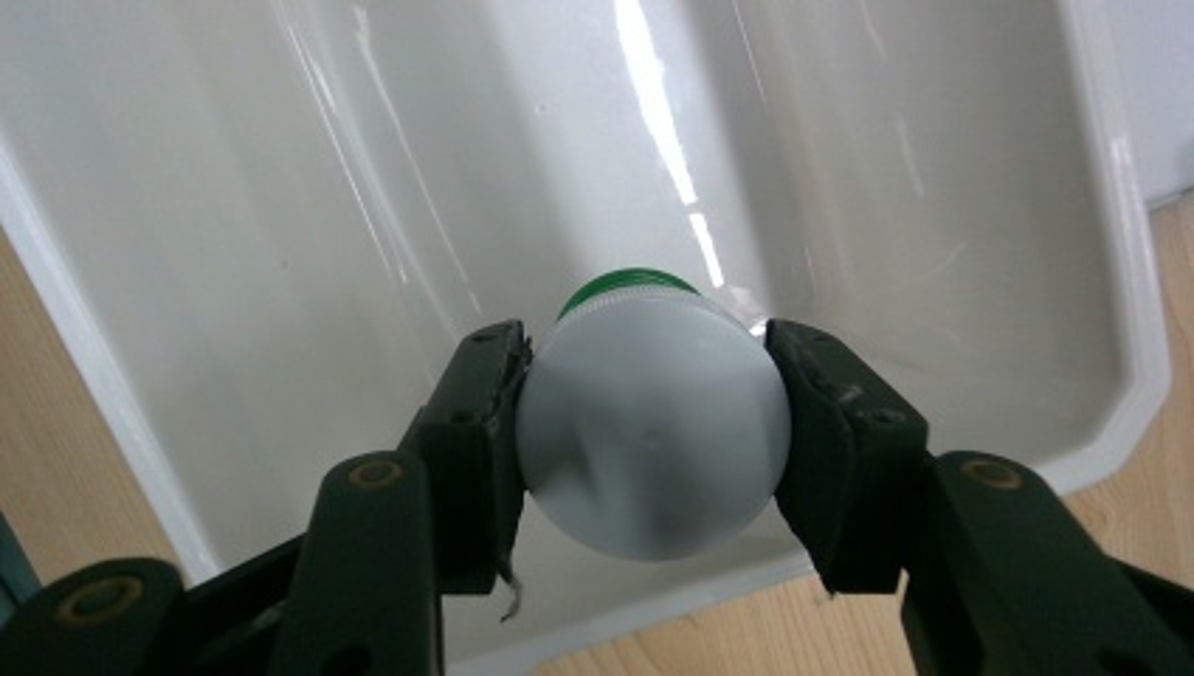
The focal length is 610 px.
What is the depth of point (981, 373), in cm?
14.3
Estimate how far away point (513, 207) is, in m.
0.22
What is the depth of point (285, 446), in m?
0.14
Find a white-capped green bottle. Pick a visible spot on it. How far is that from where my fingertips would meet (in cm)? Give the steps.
Where the fingertips would meet: pixel (644, 373), depth ≈ 11.2 cm
White-capped green bottle: pixel (649, 423), depth ≈ 8.6 cm
Forward = object depth − fingertip depth = 8.6 − 11.2 = -2.6 cm
Right of the fingertips ≈ -0.1 cm
Down from the fingertips ≈ 0.6 cm
Distance = √(forward² + right² + down²) = √((-2.6)² + (-0.1)² + 0.6²) = 2.7 cm
